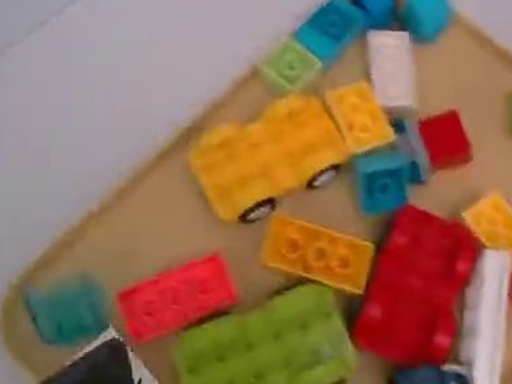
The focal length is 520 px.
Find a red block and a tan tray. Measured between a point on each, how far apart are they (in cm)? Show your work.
Red block: at (197, 289), depth ≈ 31.1 cm
Tan tray: at (155, 224), depth ≈ 33.5 cm
Gap across the image ≈ 4.9 cm
Depth gap = 33.5 − 31.1 = 2.4 cm
Distance = √(gap across the image² + depth gap²) = √(4.9² + 2.4²) = 5.5 cm
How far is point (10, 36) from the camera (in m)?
0.364
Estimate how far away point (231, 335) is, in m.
0.290
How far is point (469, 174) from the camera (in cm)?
37.9
